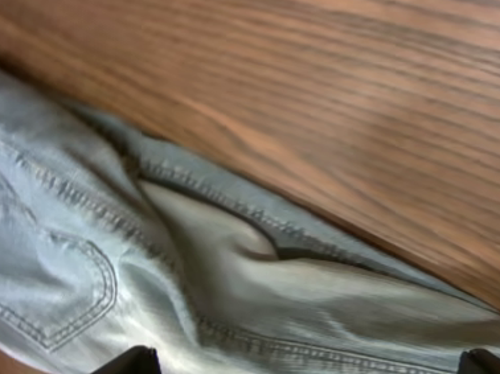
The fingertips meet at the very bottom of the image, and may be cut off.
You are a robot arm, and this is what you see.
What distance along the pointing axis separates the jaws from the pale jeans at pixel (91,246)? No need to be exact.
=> I'd say 170 millimetres.
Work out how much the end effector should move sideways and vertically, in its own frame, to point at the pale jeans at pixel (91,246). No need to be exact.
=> It's 140 millimetres to the left and 63 millimetres down.
